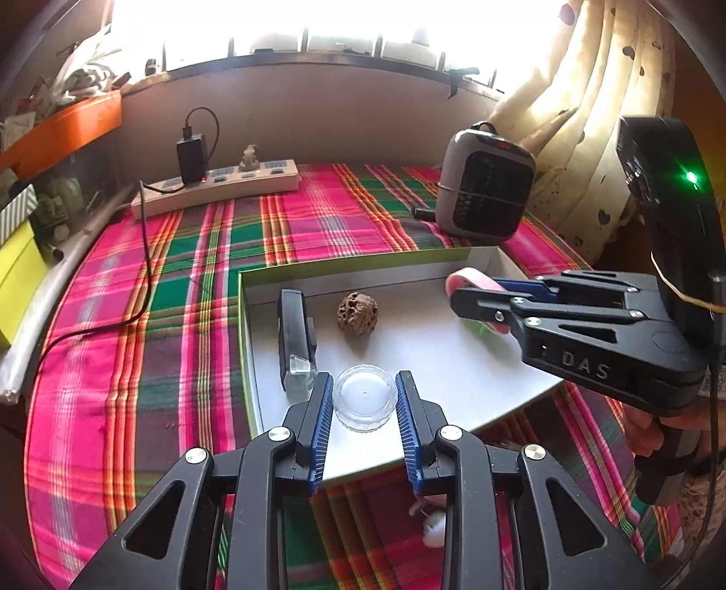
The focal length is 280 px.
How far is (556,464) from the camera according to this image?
0.054 m

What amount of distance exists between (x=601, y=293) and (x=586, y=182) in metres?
0.697

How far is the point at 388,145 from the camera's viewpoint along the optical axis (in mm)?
501

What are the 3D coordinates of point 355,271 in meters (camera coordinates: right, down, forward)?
(-0.006, -0.029, 0.219)

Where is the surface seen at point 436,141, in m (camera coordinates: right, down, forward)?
(0.158, -0.361, 0.511)

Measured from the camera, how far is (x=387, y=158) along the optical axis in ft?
1.708

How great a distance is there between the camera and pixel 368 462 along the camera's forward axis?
142 mm

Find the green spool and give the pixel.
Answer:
[483,327]

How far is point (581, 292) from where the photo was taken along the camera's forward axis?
0.126 metres

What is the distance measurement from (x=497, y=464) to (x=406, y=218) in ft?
1.049

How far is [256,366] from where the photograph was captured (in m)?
0.173

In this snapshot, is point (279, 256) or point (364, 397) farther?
point (279, 256)

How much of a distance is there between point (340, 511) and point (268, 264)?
0.681ft

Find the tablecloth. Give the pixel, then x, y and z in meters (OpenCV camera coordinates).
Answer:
(136, 363), at (-0.171, 0.042, 0.158)

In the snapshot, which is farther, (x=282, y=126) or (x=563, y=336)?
(x=282, y=126)

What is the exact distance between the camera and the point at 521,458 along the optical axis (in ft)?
0.201

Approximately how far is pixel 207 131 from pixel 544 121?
0.673 metres

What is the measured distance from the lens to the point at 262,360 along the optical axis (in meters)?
0.177

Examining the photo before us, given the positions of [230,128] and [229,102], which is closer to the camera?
[229,102]
